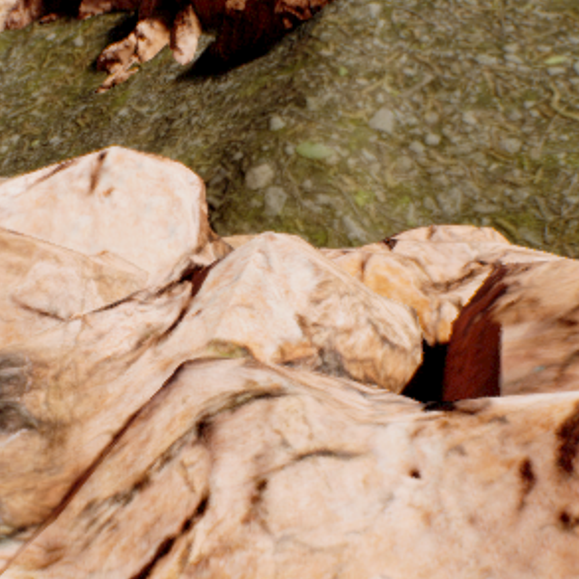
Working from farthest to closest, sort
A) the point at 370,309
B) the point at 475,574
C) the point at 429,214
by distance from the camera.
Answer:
1. the point at 429,214
2. the point at 370,309
3. the point at 475,574

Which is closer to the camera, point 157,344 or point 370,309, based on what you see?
point 157,344

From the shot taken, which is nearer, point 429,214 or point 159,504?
point 159,504

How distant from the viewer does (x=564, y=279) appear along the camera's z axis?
467 inches

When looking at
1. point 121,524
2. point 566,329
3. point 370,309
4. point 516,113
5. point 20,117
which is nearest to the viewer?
point 121,524

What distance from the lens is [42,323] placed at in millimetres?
10093

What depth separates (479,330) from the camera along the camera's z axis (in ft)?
36.3

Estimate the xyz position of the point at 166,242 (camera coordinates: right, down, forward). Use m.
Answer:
(-2.51, -0.95, 12.38)

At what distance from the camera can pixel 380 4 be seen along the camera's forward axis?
114 feet

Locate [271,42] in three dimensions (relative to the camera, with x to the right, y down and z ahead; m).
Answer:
(-1.26, -13.96, 35.87)

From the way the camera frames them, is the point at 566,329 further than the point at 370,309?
No

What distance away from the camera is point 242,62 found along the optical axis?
120 feet

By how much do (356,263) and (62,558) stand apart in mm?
11966

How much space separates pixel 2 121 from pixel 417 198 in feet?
104

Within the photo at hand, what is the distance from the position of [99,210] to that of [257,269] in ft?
13.6

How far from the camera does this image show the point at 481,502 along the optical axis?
19.9 feet

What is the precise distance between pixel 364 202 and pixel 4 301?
1835cm

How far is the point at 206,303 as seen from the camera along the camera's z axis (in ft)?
33.7

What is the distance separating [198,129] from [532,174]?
15276mm

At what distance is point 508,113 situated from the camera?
29.1 meters

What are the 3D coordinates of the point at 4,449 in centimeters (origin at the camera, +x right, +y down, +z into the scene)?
(-376, 211, 783)

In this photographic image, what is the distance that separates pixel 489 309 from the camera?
11.6 meters

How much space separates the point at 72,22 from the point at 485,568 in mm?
55267
